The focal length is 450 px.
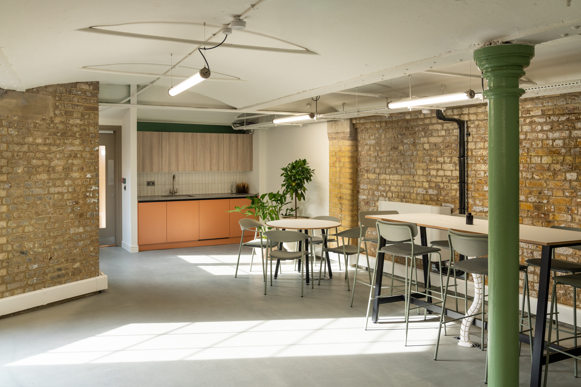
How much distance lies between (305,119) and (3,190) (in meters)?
4.93

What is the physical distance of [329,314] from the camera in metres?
5.36

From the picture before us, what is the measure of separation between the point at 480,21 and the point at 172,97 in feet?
24.4

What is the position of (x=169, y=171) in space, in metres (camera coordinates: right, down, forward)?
(-2.70, -0.50, 10.00)

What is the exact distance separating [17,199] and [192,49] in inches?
106

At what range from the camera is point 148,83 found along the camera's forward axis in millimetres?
8523

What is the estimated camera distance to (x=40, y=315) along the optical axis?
5.26 m

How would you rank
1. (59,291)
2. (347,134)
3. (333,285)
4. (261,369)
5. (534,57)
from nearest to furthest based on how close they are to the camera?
(261,369) < (534,57) < (59,291) < (333,285) < (347,134)

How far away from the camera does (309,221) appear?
277 inches

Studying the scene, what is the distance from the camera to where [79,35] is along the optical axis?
12.3ft

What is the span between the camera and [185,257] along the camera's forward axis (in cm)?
870

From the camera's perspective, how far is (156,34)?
4.29m

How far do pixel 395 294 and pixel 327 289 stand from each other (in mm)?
1009

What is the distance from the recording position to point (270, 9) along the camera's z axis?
344cm

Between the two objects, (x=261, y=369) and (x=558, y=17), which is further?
(x=261, y=369)

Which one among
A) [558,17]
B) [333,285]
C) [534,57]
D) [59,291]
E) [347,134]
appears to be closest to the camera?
[558,17]

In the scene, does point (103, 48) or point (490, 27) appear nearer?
point (490, 27)

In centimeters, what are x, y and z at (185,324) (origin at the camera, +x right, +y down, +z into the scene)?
(-116, 145, 498)

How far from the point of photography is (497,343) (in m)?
3.00

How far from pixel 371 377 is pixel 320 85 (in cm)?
331

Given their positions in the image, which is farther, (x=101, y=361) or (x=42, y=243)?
(x=42, y=243)

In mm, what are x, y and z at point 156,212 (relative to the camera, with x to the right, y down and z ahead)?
(-2753, 390, 9266)

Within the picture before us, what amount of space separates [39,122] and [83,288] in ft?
7.21
